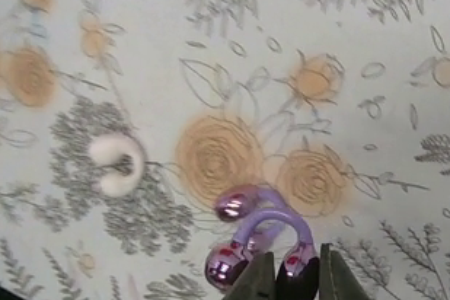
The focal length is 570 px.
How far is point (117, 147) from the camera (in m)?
0.241
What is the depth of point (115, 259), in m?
0.267
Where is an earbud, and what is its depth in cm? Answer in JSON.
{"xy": [109, 147], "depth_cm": 24.1}
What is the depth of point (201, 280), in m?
0.250
